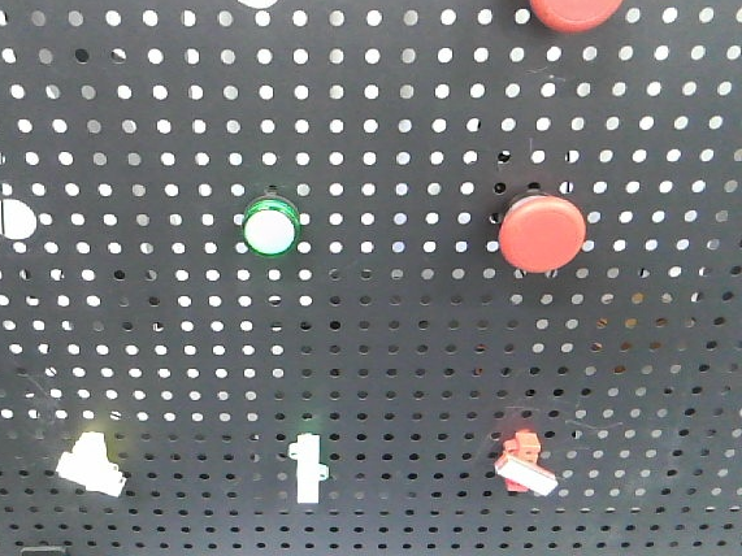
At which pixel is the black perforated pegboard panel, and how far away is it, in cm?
(222, 243), 32.1 cm
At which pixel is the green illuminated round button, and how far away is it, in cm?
(270, 225), 30.2 cm
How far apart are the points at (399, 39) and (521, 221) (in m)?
0.098
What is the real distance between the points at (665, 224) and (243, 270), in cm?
21.3
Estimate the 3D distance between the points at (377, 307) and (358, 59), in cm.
12.8
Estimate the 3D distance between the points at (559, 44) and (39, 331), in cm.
29.9
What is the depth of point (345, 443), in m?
0.380
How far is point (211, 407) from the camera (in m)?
0.367
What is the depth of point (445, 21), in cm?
27.6
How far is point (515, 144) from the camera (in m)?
0.298
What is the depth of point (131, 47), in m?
0.279
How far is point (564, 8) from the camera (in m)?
0.252
